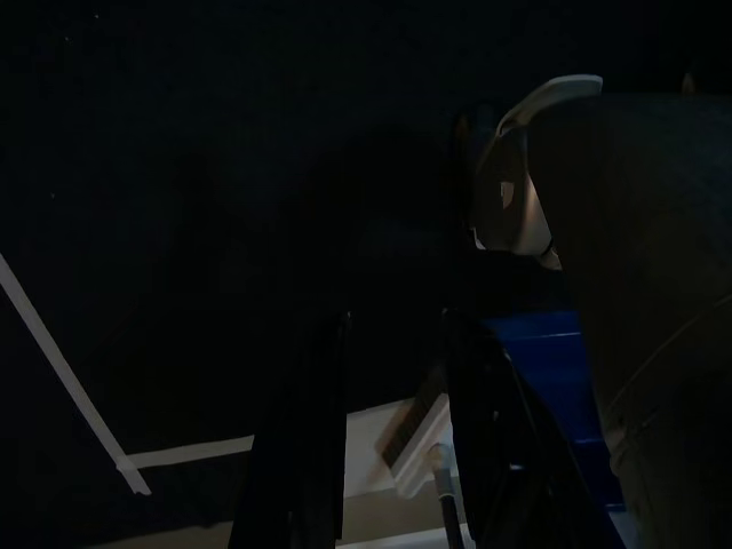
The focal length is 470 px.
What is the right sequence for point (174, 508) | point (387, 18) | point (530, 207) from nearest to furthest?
point (530, 207), point (387, 18), point (174, 508)

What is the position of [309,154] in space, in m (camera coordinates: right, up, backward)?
(-0.073, 0.149, -0.582)

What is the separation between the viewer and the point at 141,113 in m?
0.554

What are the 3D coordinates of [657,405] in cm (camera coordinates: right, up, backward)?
(6.9, -3.1, -11.0)

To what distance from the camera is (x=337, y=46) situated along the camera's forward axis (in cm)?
53.4

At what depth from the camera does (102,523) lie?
835 mm

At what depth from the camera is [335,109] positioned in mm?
564

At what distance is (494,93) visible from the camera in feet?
1.824

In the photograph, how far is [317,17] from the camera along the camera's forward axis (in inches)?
20.40

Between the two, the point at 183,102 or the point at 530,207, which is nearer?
the point at 530,207

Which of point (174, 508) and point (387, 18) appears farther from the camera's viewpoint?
point (174, 508)

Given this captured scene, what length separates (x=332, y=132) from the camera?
57.3cm

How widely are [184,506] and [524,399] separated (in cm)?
91.5

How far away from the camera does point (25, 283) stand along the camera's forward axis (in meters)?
0.643

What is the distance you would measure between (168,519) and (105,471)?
142mm

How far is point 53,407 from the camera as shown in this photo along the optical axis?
2.423 ft

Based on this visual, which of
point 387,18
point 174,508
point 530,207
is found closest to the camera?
point 530,207

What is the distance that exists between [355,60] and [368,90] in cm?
3.7

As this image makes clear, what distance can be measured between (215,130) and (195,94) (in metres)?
0.046

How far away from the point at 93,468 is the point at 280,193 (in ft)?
1.947

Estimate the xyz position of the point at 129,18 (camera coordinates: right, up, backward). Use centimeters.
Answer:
(-26.2, 28.2, -51.2)

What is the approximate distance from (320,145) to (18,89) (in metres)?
0.347
